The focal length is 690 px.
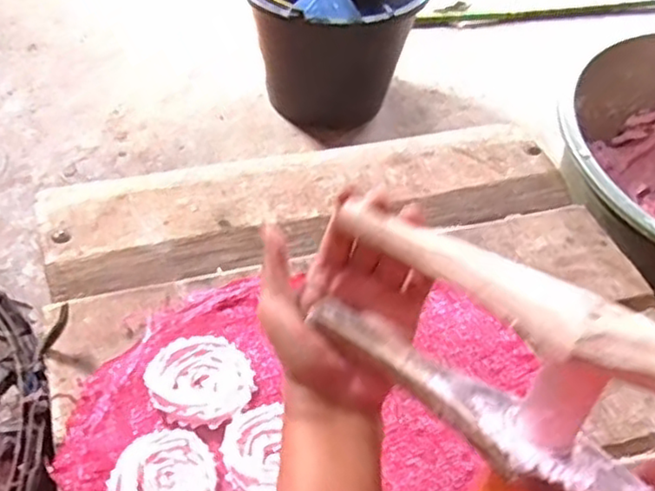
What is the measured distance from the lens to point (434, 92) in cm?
135.3

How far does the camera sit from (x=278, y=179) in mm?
673

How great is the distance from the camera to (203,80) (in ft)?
4.340

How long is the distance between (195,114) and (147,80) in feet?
0.482

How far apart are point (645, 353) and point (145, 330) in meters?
0.370

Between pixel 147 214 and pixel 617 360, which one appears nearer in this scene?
pixel 617 360

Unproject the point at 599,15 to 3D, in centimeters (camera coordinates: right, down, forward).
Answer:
(59.3, -50.1, 152.5)

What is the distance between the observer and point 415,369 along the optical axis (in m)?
0.387

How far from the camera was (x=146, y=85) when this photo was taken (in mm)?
1306

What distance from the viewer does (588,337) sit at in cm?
32.2

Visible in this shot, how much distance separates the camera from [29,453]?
47.5cm

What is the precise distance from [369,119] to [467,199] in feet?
1.982

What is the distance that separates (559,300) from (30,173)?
99.1 centimetres

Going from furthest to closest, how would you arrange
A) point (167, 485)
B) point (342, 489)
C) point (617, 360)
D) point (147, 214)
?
point (147, 214)
point (167, 485)
point (342, 489)
point (617, 360)

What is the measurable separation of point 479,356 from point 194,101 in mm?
894

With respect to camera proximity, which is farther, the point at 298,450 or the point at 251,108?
the point at 251,108

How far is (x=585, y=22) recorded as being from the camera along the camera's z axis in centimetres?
152.8

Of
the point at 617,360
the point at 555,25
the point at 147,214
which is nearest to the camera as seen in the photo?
the point at 617,360

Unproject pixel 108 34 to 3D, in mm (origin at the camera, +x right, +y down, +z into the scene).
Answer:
(-446, -428, 1415)

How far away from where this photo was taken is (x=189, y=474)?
18.06 inches

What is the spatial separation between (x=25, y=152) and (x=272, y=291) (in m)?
0.901

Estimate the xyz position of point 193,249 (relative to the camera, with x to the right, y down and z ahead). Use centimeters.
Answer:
(-12.0, 0.4, 61.5)
